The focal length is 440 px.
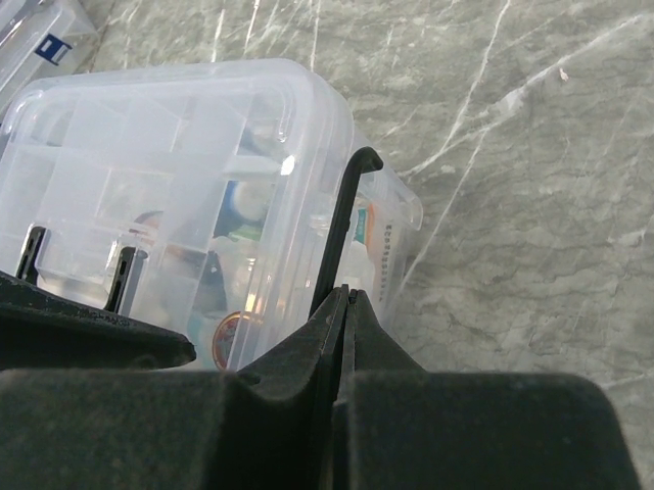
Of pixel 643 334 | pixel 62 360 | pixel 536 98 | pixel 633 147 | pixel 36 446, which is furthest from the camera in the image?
pixel 536 98

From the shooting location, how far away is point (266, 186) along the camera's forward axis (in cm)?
16.1

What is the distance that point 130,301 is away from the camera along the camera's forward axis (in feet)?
0.593

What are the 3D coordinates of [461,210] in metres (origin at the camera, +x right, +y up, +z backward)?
(0.080, 0.020, -0.256)

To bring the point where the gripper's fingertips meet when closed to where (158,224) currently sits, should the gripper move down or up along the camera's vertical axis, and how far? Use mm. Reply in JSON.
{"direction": "up", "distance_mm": 26}

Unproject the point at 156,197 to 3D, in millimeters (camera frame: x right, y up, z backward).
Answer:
(-70, 20, -189)

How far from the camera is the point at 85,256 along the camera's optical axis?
0.200 meters

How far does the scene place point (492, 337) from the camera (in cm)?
23.1

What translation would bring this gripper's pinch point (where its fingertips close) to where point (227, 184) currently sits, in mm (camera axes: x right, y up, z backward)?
(-45, 41, -22)

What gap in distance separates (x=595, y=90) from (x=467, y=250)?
11.4 centimetres

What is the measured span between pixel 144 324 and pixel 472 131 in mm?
212

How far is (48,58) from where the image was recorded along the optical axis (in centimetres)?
48.8

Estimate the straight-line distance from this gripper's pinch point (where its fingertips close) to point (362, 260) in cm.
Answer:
7.9

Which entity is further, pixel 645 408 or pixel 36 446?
pixel 645 408

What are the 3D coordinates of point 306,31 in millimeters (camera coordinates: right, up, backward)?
(-16, 172, -356)

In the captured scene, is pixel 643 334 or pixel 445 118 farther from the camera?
pixel 445 118

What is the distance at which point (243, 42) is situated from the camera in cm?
39.0

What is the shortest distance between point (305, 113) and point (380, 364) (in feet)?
0.342

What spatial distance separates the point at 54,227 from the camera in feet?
0.714

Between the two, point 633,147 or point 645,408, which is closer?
point 645,408

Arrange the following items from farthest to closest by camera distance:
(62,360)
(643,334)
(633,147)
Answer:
(633,147) → (643,334) → (62,360)

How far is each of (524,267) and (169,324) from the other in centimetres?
17.7

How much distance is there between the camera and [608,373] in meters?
0.200

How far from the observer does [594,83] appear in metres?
0.234

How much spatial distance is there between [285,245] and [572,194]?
16.6 cm

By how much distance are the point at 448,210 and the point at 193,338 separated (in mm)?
163

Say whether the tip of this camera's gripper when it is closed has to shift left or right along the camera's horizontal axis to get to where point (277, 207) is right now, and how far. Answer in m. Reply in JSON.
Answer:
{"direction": "left", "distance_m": 0.024}
